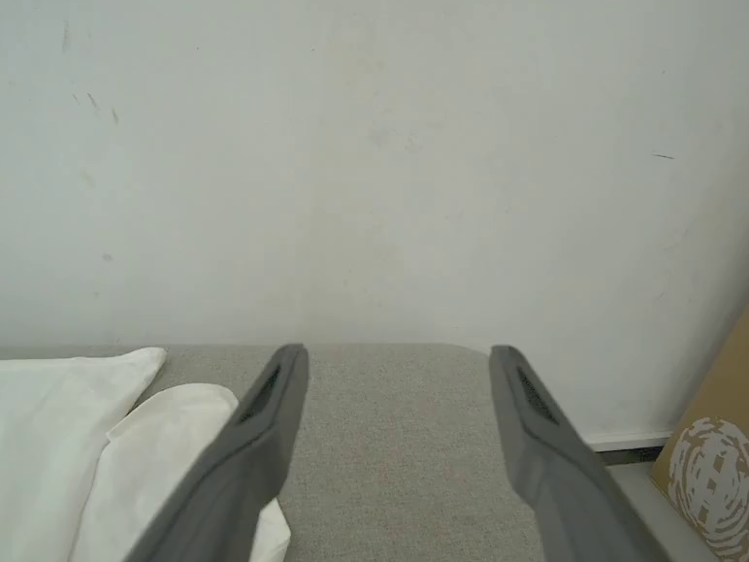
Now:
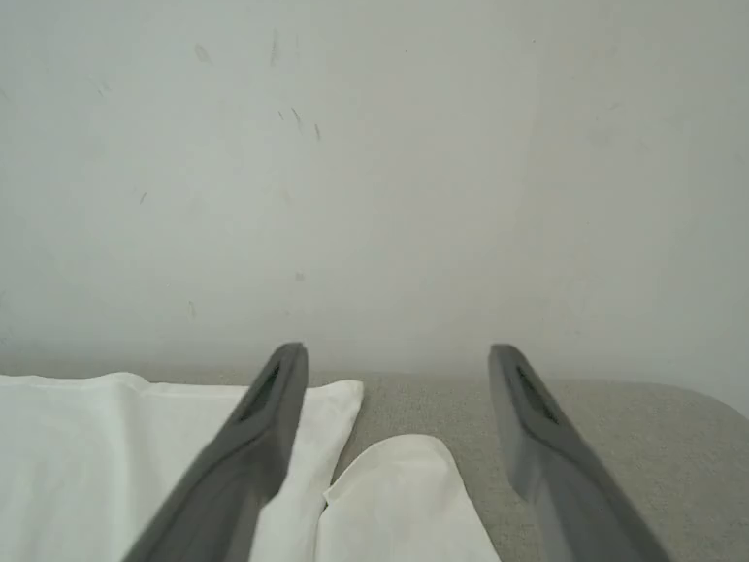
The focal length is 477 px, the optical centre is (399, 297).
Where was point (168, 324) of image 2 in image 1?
out of view
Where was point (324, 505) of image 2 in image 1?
[106, 442]
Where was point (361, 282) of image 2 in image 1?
[173, 263]
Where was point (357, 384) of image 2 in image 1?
[158, 351]
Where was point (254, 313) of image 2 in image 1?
[61, 296]
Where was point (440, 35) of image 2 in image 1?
[230, 38]
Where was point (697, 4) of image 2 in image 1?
[444, 31]
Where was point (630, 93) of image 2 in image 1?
[399, 100]
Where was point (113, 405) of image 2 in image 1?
out of view
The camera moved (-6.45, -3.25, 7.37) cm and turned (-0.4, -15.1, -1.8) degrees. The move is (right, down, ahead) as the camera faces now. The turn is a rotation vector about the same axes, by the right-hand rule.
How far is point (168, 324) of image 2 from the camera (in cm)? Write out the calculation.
Same point in image 1: out of view, so can't triangulate
Depth by eye: about 53.4 cm
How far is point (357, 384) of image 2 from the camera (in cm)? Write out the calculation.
Same point in image 1: (158, 351)
Lens distortion: small
With the camera's turn undone = (158, 351) rotated by (0.4, 15.1, 1.8) degrees = (299, 338)
Parallax in x = 299 - 357 = -58 px
Pixels from centre = 299 - 399 = -100 px
Depth = (focal length * move right - pixels from centre * move ahead) / parallax = (477 * (-6.45) - (-100) * 7.37) / (-58) = (-3076.65 - (-737)) / (-58) = -2339.65 / (-58) = 40.3 cm
